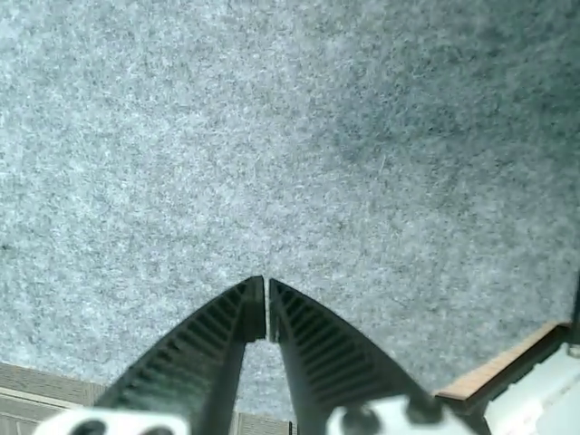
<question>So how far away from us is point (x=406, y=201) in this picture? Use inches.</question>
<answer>7in</answer>
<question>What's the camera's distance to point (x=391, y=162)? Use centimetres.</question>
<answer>18cm</answer>
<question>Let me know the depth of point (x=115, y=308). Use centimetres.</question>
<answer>22cm</answer>
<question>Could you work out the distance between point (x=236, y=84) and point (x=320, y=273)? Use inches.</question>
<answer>4in</answer>
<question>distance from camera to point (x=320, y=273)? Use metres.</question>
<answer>0.20m</answer>
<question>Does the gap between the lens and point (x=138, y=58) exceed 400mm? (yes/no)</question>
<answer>No</answer>
